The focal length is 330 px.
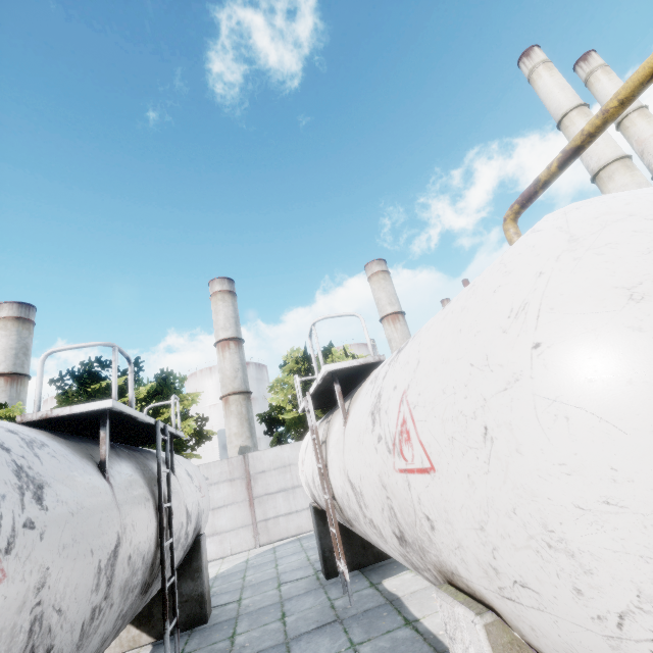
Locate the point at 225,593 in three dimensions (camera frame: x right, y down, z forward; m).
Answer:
(-2.76, 7.34, 8.98)

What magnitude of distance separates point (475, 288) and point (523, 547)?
1.47m

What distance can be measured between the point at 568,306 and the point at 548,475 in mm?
755

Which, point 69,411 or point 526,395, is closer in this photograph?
point 526,395

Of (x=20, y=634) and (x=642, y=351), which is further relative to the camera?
(x=20, y=634)

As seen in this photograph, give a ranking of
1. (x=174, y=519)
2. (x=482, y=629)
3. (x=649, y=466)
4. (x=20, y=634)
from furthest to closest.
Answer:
1. (x=174, y=519)
2. (x=20, y=634)
3. (x=482, y=629)
4. (x=649, y=466)

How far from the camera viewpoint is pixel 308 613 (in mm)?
6629

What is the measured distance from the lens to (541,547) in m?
1.39

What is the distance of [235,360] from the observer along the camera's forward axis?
206 feet

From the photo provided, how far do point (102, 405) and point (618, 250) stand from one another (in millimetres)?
4840

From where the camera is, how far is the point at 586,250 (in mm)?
1623

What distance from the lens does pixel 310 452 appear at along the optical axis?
26.0 ft

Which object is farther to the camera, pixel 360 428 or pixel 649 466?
pixel 360 428

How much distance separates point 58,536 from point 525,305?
12.4ft

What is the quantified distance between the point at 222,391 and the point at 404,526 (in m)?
62.4

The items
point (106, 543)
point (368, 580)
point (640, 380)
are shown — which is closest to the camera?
point (640, 380)

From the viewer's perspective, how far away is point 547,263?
1.72 meters

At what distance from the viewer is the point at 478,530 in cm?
180

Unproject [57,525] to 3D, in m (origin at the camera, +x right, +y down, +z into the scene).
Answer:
(-2.19, 1.63, 2.66)

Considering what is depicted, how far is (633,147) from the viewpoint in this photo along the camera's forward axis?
1163 inches

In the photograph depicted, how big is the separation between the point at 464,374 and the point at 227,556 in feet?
50.4

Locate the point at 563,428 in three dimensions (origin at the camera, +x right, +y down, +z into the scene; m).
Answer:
(0.98, 0.42, 1.35)

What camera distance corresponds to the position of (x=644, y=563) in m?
1.15
